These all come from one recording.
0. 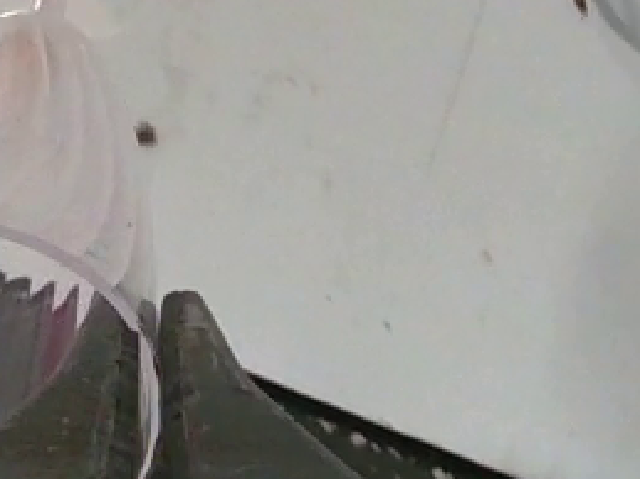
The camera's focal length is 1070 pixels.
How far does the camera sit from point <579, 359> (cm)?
roughly 37.9 cm
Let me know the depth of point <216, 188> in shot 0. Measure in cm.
roughly 42.8 cm
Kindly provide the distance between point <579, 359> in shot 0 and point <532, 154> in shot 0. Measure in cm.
roughly 7.1 cm
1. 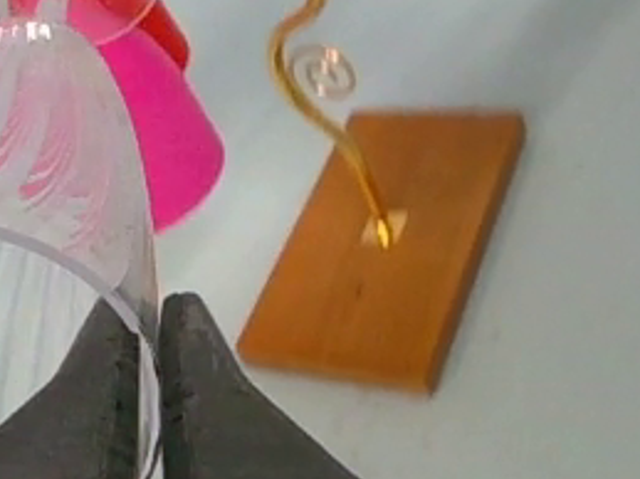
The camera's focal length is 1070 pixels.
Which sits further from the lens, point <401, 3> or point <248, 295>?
point <401, 3>
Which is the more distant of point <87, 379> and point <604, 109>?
point <604, 109>
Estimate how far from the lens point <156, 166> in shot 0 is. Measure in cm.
roughly 43.8 cm
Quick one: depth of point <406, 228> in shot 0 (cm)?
roughly 40.0 cm
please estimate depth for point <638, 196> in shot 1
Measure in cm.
roughly 65.8 cm
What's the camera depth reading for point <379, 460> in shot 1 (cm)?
roughly 58.5 cm
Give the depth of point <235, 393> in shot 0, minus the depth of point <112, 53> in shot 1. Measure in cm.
-34.7 cm
